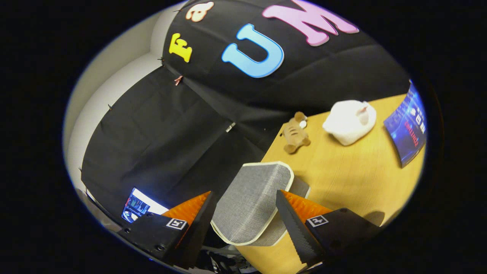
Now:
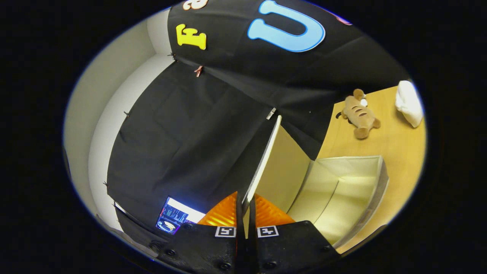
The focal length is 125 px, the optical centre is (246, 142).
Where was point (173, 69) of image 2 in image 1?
[158, 74]
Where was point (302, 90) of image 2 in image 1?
[259, 110]
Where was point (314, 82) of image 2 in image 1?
[269, 103]
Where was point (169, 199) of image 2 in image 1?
[135, 190]
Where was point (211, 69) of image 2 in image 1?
[189, 80]
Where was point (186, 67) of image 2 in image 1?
[169, 74]
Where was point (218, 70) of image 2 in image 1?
[194, 82]
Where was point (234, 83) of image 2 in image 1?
[205, 96]
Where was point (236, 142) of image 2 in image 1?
[196, 147]
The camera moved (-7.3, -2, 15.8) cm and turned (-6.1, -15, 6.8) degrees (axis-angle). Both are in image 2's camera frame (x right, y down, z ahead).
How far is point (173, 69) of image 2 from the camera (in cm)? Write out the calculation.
In image 1: (158, 74)
Lens distortion: too large to triangulate
Estimated depth ~ 92.1 cm
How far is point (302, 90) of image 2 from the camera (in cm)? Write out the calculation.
In image 1: (259, 110)
Lens distortion: too large to triangulate
Estimated depth ~ 71.5 cm
